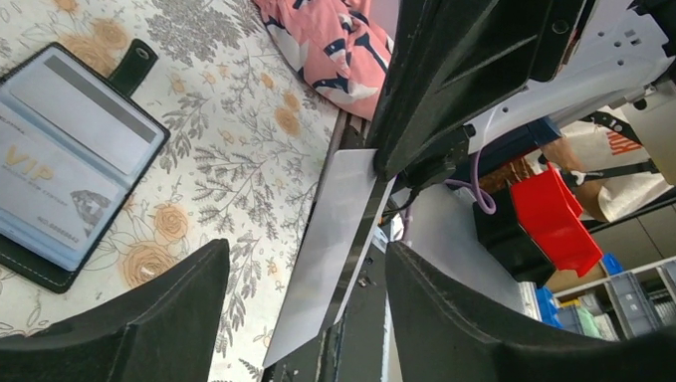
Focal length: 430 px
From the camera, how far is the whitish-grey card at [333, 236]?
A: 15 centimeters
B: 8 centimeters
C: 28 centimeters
A
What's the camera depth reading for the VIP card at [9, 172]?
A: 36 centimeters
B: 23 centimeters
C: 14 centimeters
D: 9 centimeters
B
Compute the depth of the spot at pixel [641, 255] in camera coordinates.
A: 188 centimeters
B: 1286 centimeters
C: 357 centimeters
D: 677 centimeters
C
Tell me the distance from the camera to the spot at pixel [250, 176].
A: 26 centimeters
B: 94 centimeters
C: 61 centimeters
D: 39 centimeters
D
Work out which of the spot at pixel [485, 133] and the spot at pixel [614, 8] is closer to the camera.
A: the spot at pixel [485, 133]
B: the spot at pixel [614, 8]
A
